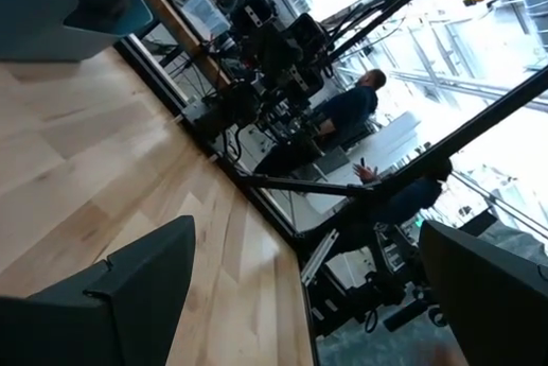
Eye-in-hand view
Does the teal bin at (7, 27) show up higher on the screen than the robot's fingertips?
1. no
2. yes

2

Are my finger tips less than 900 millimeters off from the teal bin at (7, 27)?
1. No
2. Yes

2

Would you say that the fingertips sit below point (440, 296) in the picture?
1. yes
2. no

2

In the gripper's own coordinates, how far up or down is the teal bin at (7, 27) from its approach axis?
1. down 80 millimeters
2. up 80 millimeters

2

